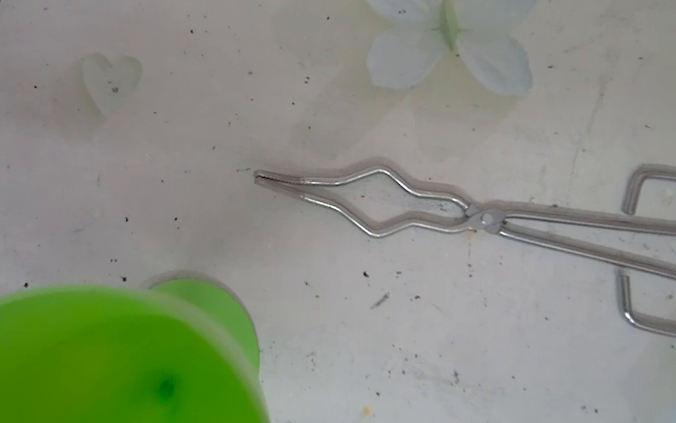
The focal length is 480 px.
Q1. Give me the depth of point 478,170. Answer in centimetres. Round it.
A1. 26 centimetres

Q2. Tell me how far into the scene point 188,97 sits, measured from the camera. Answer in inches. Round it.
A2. 10 inches

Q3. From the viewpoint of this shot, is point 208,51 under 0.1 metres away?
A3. No

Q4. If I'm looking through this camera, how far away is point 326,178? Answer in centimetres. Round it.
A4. 25 centimetres

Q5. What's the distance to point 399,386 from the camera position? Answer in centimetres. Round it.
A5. 25 centimetres

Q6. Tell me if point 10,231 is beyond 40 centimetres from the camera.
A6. No

